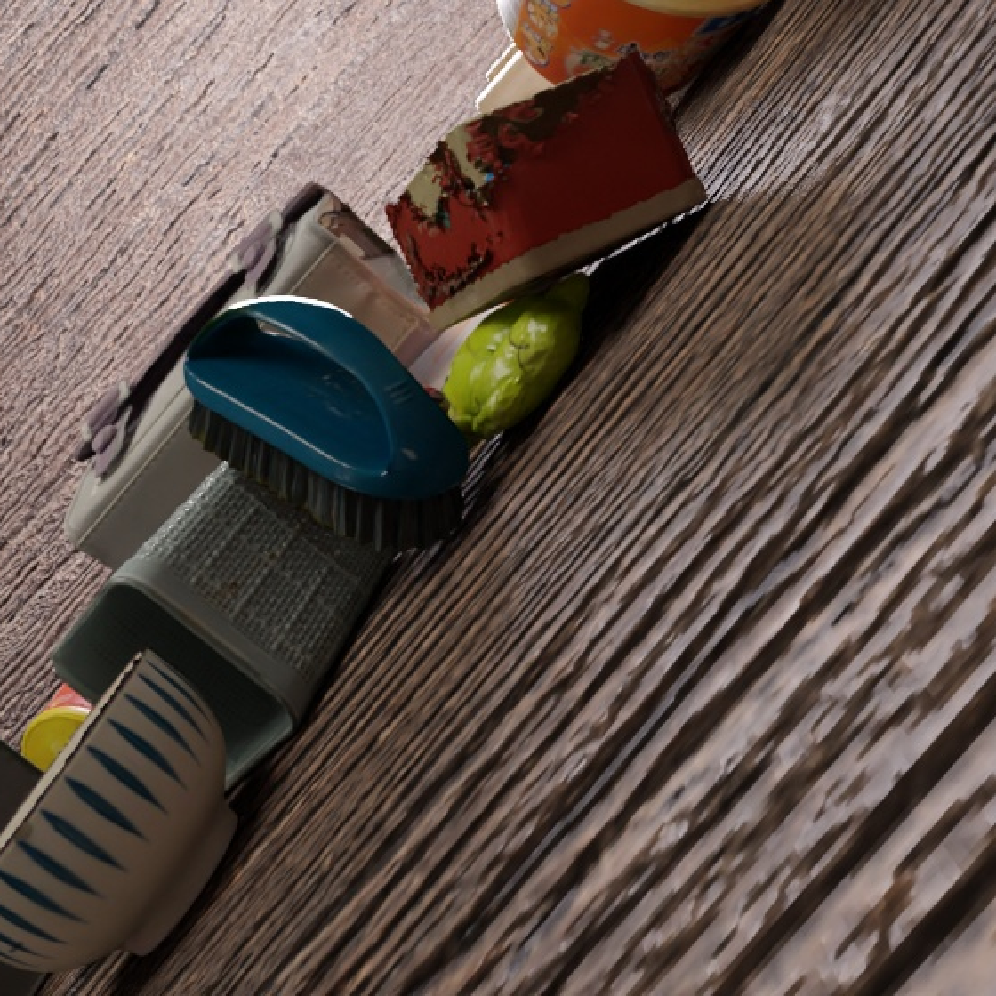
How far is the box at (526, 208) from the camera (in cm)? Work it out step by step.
Opposite edges: (400, 251), (674, 128)
Physical size across the line of sight ≈ 12.0 cm
Size in the image = √((674 - 400)² + (251 - 128)²) = 300 px
Focal length ≈ 1630 px
Distance from the camera = focal length × physical size / size in the image = 1630 × 12.0 / 300 = 65.2 cm
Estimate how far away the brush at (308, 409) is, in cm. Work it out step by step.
Opposite edges: (193, 337), (461, 516)
Physical size across the line of sight ≈ 12.1 cm
Size in the image = √((461 - 193)² + (516 - 337)²) = 322 px
Distance from the camera = focal length × physical size / size in the image = 1630 × 12.1 / 322 = 61.3 cm
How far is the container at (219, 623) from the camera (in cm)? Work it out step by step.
Opposite edges: (228, 466), (88, 698)
Physical size across the line of sight ≈ 11.0 cm
Size in the image = √((228 - 88)² + (698 - 466)²) = 271 px
Distance from the camera = focal length × physical size / size in the image = 1630 × 11.0 / 271 = 66.2 cm
